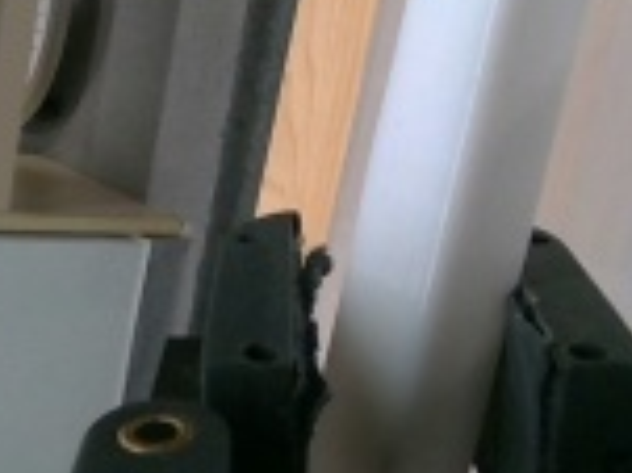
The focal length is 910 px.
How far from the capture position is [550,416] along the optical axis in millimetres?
80

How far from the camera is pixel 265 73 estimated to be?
1427mm

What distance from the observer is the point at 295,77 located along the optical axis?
474 millimetres

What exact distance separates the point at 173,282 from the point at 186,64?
38.3 centimetres

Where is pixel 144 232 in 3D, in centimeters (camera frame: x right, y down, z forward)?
(-28.7, -0.7, 150.5)

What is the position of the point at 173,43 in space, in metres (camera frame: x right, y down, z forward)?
(-0.257, -0.346, 1.618)

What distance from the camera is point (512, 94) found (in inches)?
3.41

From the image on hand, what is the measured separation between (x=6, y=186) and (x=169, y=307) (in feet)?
1.160

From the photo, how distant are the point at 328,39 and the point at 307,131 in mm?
47

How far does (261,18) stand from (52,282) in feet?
1.745

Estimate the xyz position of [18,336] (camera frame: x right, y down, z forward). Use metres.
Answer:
(-0.468, 0.158, 1.408)

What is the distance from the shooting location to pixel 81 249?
1.441 metres

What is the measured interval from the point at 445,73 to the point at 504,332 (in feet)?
0.087

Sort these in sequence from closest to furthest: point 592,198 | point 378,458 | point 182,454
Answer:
1. point 182,454
2. point 378,458
3. point 592,198

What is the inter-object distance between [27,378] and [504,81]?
145.7cm

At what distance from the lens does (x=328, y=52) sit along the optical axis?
1.493ft

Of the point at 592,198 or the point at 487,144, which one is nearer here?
the point at 487,144

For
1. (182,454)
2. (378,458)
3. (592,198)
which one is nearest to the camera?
(182,454)

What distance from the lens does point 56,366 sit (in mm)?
1467

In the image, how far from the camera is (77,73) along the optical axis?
1876mm

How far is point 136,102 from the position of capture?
1.701 m

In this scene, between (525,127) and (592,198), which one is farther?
(592,198)
